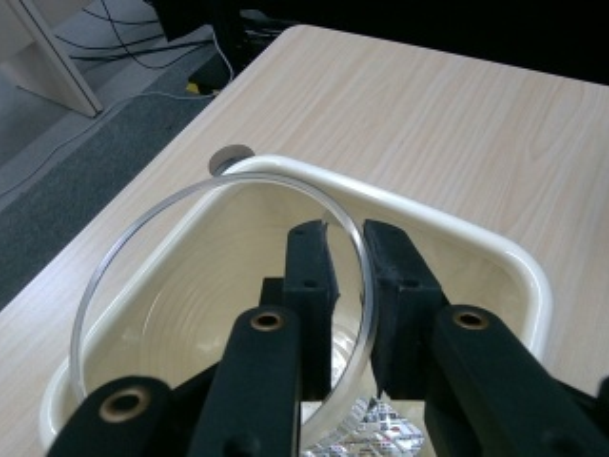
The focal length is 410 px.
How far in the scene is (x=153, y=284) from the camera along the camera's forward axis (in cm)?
18.4

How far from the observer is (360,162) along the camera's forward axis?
0.402 metres

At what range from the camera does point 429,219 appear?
17.8cm

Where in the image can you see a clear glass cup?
(195, 286)

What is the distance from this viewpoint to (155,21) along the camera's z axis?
188.2 cm

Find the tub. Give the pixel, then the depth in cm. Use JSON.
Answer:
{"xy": [516, 265], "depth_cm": 16.2}

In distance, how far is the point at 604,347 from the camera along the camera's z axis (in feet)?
0.910

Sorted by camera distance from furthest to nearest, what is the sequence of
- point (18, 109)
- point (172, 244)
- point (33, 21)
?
point (18, 109)
point (33, 21)
point (172, 244)

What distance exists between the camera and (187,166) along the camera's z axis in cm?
43.6

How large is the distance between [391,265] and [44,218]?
1517 mm

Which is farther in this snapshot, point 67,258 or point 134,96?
point 134,96

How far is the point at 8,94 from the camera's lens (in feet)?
5.876

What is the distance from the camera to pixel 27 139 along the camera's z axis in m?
1.586

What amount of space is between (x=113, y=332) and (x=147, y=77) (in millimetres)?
1763

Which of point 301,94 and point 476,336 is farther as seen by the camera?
point 301,94

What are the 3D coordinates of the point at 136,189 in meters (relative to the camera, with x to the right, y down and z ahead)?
(-0.174, -0.040, 0.427)

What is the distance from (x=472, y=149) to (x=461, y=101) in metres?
0.067

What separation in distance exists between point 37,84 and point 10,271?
0.858m

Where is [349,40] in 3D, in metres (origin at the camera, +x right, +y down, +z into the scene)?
(0.056, -0.235, 0.514)
